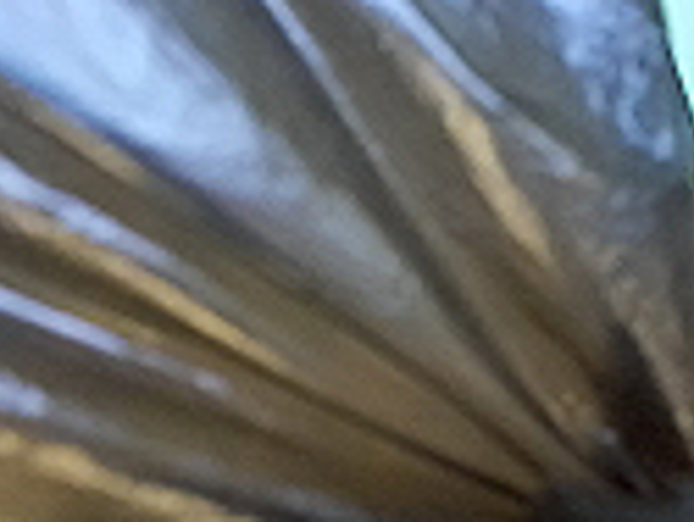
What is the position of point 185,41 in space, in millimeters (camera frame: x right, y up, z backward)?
(-25, 34, -81)

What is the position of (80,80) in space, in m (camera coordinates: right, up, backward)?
(-0.040, 0.027, -0.080)

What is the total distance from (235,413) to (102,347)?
24mm

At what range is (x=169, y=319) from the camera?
0.085 meters

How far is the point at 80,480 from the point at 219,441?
0.021 meters

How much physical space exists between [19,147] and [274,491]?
0.068 metres

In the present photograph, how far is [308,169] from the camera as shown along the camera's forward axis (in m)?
0.089

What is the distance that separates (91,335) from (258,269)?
0.027 meters

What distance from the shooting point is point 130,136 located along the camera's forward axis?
8.2 centimetres

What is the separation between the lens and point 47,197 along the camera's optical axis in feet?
0.267

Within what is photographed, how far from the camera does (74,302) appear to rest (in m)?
0.082

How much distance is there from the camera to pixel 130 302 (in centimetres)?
8.4

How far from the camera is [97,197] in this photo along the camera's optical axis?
0.268ft

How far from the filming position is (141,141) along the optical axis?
82 millimetres

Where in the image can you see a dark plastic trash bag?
(347, 252)
